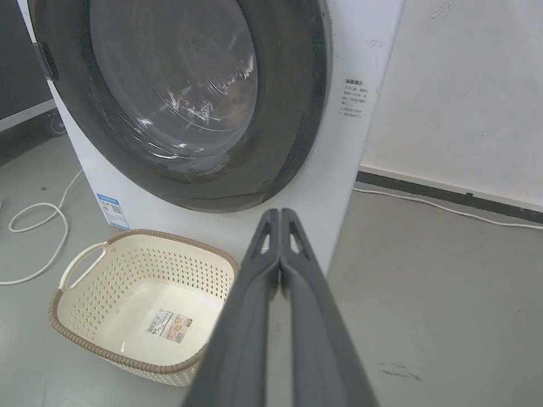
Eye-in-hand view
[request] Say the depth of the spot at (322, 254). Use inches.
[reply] 21.3
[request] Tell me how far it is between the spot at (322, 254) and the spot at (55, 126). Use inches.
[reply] 52.4
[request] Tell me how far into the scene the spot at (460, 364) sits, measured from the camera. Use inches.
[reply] 21.8
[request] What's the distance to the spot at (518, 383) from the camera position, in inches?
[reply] 20.7
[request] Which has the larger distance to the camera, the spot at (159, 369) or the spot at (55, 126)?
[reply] spot at (55, 126)
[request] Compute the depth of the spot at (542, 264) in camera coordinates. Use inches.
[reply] 29.7
